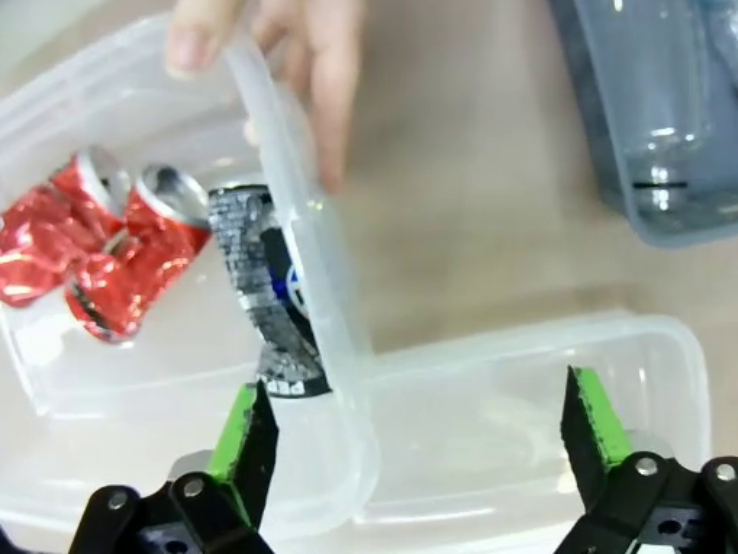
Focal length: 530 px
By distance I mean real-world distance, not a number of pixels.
Measured point to point, the point at (x=487, y=77) and the point at (x=537, y=312) are 0.182 m apart.
The real-world distance between the point at (x=470, y=235) and the point at (x=353, y=212) is approximately 0.092 m.
The real-world distance between the point at (x=628, y=7) and the point at (x=406, y=141) is approximately 0.204 m.
Ranking the point at (x=537, y=312) and the point at (x=271, y=306) by depth, the farther comes out as the point at (x=537, y=312).
From the lens, the point at (x=628, y=7) is about 0.328 m away.
Measured from the camera, the point at (x=353, y=212) is 0.406 m away.
The depth of the point at (x=487, y=77) is 0.365 m.
